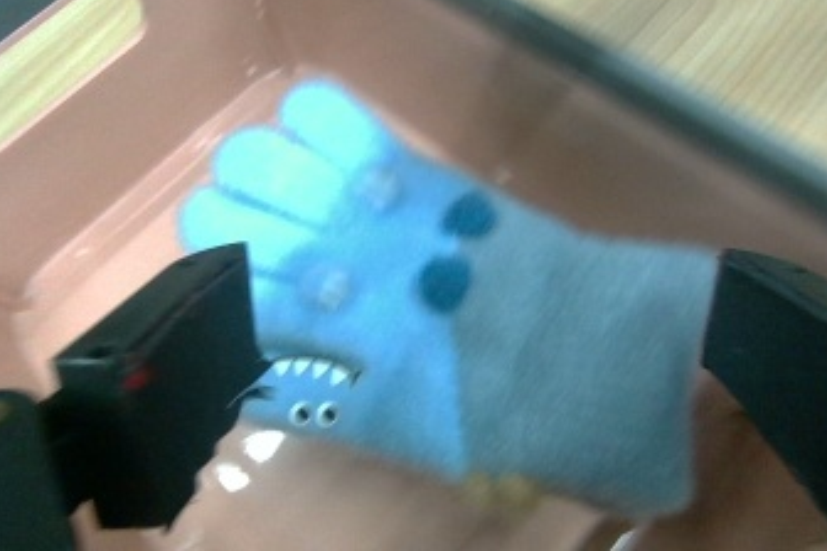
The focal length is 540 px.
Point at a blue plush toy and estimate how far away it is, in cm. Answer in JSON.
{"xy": [478, 335], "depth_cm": 12.2}
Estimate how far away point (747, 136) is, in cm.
11.6
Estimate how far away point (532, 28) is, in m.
0.139
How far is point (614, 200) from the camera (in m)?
0.160
